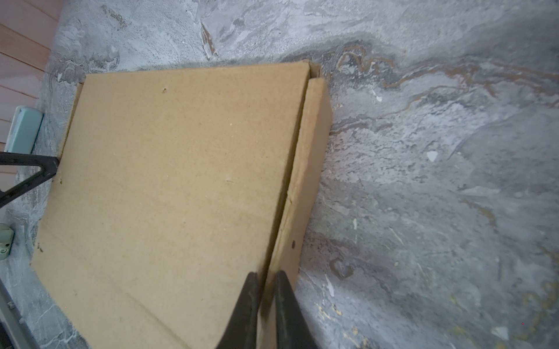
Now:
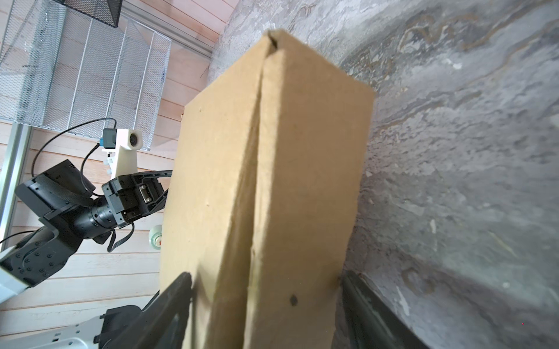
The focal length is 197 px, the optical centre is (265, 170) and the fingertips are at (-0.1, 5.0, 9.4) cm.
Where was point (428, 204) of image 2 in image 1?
[352, 206]
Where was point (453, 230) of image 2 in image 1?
[368, 227]
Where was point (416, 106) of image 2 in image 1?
[348, 122]
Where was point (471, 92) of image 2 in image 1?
[386, 123]
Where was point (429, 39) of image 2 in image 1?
[361, 68]
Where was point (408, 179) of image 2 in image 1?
[339, 184]
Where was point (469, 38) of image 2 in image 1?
[388, 79]
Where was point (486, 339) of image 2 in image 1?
[383, 302]
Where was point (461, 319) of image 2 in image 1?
[369, 291]
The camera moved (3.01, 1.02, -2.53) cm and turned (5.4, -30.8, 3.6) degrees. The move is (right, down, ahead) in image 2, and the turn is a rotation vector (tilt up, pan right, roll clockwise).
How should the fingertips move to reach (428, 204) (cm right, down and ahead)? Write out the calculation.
In image 1: (352, 206)
Lens distortion: small
Without the rotation = (352, 206) rotated by (-5.4, 30.8, -3.6) degrees = (555, 240)
Disparity in x = 555 − 428 = 127 px
Pixels from centre = 555 − 265 = 290 px
Depth = (focal length × move right − pixels from centre × move ahead) / disparity = (197 × 3.01 − 290 × (-2.53)) / 127 = (592.97 − (-733.7)) / 127 = 1326.67 / 127 = 10.4 cm
Right of the camera ≈ 8.7 cm
Down from the camera ≈ 1.7 cm
From the fingertips = (right, down, depth) − fingertips = (8.7, 1.7, 10.4) − (-0.1, 5.0, 9.4) = (8.8, -3.3, 1.0) cm
Would closing now pinch that exact spot? no
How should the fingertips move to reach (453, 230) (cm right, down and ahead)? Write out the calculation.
In image 1: (368, 227)
Lens distortion: small
Without the rotation = (368, 227) rotated by (-5.4, 30.8, -3.6) degrees = (608, 282)
Disparity in x = 608 − 453 = 155 px
Pixels from centre = 608 − 265 = 343 px
Depth = (focal length × move right − pixels from centre × move ahead) / disparity = (197 × 3.01 − 343 × (-2.53)) / 155 = (592.97 − (-867.79)) / 155 = 1460.76 / 155 = 9.4 cm
Right of the camera ≈ 9.1 cm
Down from the camera ≈ 2.7 cm
From the fingertips = (right, down, depth) − fingertips = (9.1, 2.7, 9.4) − (-0.1, 5.0, 9.4) = (9.2, -2.3, 0.0) cm
Would closing now pinch that exact spot? no
